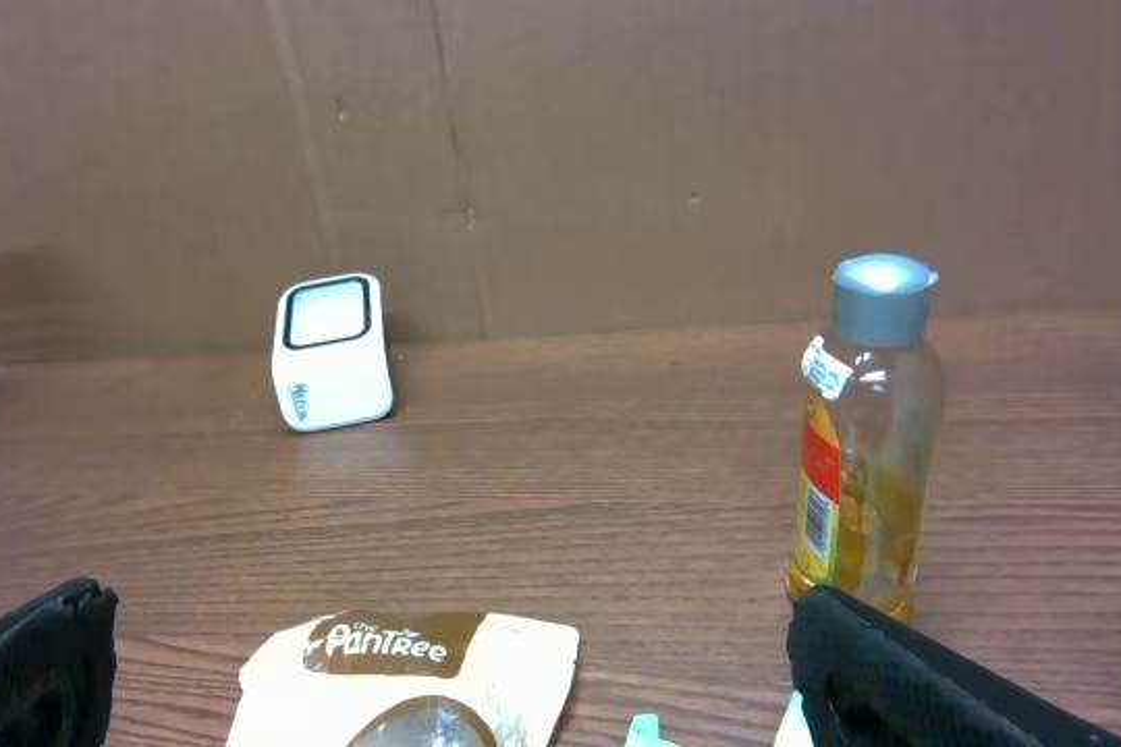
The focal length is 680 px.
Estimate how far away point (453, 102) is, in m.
0.567
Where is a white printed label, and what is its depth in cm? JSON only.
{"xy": [829, 372], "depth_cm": 25.0}
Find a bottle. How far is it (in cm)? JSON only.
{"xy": [870, 360], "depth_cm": 24.1}
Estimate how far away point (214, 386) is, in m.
0.655
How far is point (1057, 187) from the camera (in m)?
0.496
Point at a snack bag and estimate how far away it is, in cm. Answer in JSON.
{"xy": [362, 681], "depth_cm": 27.0}
